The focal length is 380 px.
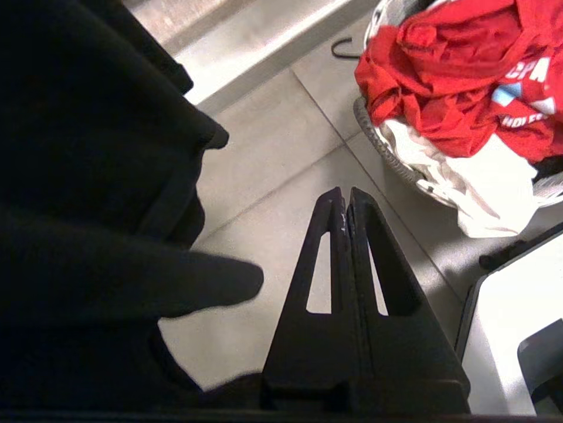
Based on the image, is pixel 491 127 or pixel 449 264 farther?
pixel 449 264

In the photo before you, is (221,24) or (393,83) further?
(221,24)

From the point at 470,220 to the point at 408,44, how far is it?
222mm

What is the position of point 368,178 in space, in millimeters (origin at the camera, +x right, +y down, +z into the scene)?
(186, -72, 815)

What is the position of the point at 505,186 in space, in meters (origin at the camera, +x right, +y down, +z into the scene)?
(0.262, -0.030, 0.431)

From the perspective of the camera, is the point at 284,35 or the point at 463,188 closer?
the point at 463,188

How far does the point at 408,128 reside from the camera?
48.1cm

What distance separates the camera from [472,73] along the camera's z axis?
1.376 feet

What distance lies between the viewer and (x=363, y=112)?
0.485 m

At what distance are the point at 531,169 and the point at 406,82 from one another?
0.589 feet

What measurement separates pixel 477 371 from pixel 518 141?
29.7 cm

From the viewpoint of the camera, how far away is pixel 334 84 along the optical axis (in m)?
0.877

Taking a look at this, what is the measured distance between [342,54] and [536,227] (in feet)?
1.811

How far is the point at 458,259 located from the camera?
73.9cm

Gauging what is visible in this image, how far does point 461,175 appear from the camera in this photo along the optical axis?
44.9cm

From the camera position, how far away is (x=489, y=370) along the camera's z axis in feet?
1.580

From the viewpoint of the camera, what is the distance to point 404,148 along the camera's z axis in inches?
18.99
